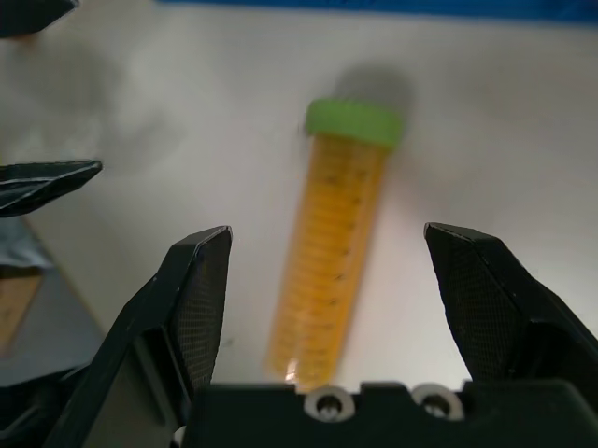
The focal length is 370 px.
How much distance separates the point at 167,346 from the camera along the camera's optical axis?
0.204 ft

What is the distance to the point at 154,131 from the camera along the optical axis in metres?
0.193

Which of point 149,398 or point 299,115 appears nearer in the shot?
point 149,398

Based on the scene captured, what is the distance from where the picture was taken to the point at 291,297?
0.476 feet

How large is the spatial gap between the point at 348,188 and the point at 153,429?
0.098 m

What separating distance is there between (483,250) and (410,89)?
0.082m

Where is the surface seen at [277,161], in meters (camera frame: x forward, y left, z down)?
(0.160, 0.007, -0.027)

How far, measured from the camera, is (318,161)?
0.139 m

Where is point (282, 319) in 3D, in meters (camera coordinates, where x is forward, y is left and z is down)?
(0.148, 0.005, 0.038)

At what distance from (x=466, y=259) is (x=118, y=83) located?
203mm

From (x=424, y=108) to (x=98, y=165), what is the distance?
0.136 m

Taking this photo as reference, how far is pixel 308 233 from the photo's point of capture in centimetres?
14.1

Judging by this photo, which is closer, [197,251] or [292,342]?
[197,251]

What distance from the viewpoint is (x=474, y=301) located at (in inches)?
3.04

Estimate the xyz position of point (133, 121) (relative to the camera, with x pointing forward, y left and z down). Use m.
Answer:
(0.199, 0.087, -0.056)

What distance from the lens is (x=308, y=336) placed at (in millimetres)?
141

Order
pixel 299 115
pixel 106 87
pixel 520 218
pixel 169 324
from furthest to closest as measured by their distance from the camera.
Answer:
1. pixel 106 87
2. pixel 299 115
3. pixel 520 218
4. pixel 169 324

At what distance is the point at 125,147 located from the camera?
20.0cm

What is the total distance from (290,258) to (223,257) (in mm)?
59

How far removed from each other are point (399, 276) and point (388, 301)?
0.035ft

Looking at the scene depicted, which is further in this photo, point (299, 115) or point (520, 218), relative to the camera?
point (299, 115)

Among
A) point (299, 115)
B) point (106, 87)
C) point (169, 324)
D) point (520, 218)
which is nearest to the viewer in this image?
point (169, 324)

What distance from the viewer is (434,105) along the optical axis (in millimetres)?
133
